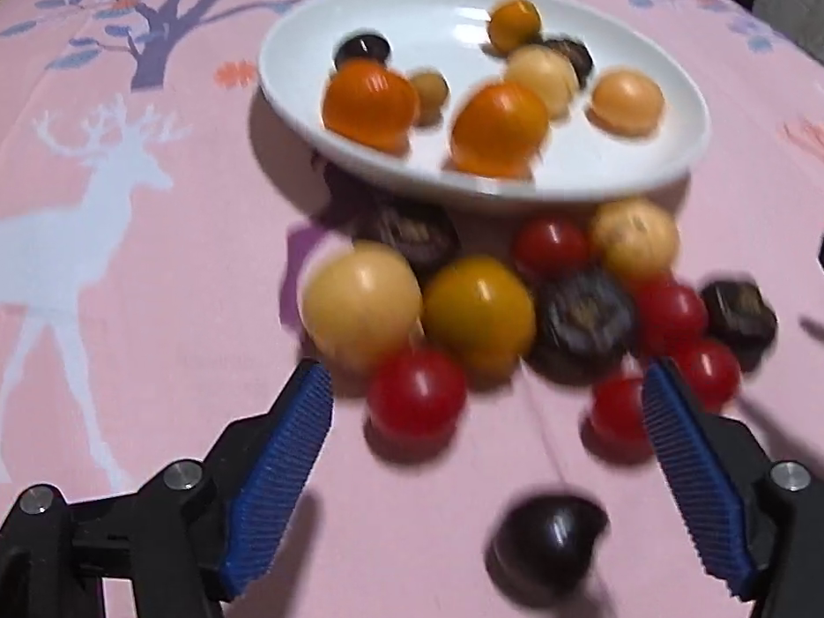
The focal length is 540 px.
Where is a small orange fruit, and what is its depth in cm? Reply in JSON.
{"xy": [368, 102], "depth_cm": 22.3}
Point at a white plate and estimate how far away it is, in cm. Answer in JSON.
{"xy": [432, 23], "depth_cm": 36.6}
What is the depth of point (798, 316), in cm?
23.2
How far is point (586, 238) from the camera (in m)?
0.216
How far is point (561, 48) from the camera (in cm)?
32.6
